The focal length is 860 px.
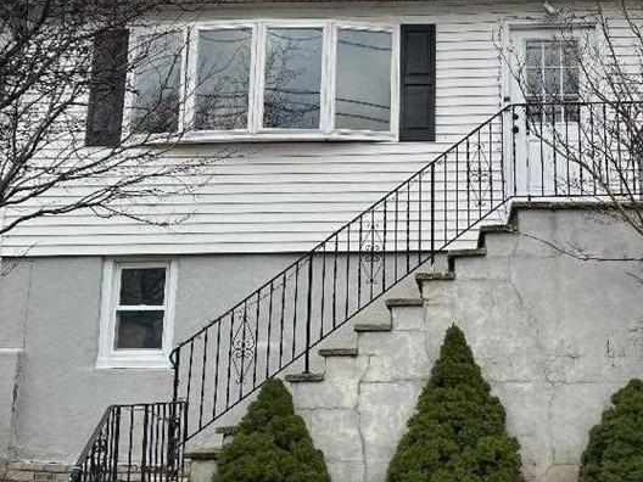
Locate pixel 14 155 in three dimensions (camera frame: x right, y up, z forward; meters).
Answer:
(-2.71, 0.78, 7.96)

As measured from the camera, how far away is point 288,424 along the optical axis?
6.79 meters

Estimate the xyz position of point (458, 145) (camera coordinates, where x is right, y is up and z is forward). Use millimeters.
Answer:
(1340, 934, 8320)

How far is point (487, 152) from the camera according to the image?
8.93 m

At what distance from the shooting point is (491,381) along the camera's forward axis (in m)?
7.03

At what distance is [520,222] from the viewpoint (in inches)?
281

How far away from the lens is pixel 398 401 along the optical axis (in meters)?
7.07

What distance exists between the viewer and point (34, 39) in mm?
6096

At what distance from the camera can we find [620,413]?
6534 millimetres

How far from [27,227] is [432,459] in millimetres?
5670

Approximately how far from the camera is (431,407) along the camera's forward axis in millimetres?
6713

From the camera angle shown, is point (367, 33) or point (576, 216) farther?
point (367, 33)

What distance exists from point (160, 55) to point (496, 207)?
14.3 ft

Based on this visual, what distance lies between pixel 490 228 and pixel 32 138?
439 cm

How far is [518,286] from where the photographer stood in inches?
279

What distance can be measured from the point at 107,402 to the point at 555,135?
5515 mm

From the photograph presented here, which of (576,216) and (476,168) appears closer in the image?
(576,216)

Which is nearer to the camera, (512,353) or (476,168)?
(512,353)

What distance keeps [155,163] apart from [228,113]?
977 mm

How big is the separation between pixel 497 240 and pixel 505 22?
3.33 m

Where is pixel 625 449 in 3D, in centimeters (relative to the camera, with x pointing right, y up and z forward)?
(225, -155, 634)
